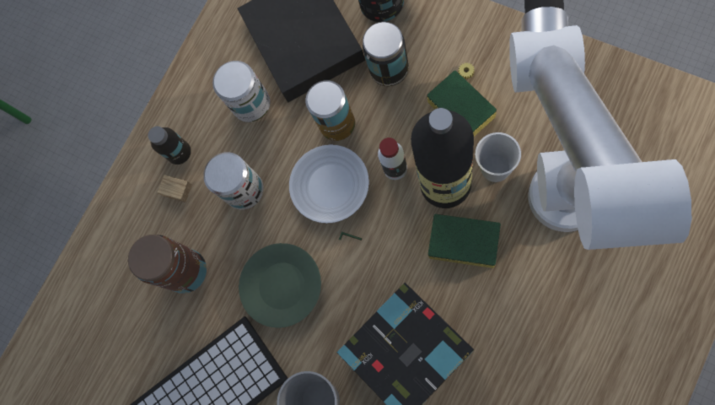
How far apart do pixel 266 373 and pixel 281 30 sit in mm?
607

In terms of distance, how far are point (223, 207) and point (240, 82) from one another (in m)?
0.23

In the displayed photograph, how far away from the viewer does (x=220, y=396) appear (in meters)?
1.14

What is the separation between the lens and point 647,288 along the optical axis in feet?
3.60

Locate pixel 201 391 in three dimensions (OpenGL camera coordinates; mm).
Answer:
(-260, -313, -1144)

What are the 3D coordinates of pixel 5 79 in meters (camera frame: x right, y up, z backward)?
(-1.235, 0.430, -2.415)

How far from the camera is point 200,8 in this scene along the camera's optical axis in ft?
7.78

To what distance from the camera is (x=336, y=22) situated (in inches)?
48.97

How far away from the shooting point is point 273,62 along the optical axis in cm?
124.3

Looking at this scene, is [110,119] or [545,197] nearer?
[545,197]

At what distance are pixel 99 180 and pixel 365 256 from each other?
1.40 m

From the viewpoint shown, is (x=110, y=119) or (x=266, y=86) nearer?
(x=266, y=86)

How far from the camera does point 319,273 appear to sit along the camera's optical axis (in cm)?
116.1

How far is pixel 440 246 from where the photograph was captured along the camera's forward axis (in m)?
1.13

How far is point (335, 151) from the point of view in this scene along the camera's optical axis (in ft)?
3.98

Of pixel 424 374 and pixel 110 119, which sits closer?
pixel 424 374

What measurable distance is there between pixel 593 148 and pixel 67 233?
1.89 m
